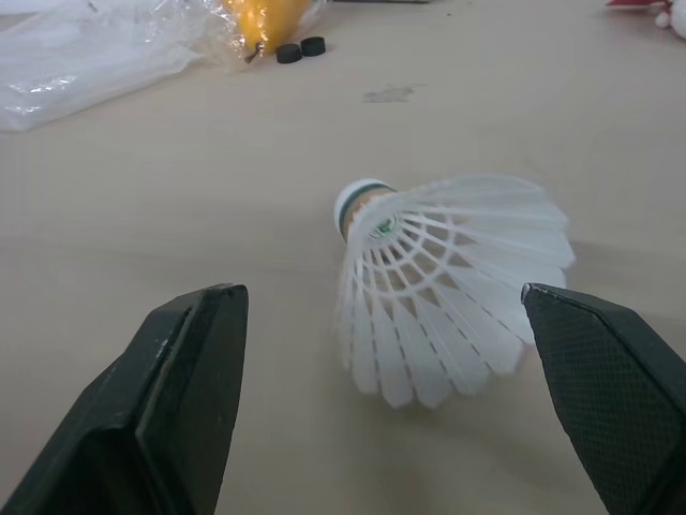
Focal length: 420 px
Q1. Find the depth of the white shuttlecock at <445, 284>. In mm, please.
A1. About 153 millimeters.

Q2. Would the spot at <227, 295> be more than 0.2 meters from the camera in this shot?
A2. no

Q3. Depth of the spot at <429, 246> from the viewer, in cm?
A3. It's about 15.9 centimeters away.

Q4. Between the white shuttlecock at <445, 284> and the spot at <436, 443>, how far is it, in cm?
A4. Approximately 5.8 centimeters.

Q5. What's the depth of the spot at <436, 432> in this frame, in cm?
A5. That's 11.6 centimeters.

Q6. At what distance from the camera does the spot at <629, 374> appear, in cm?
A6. I'd say 6.5 centimeters.

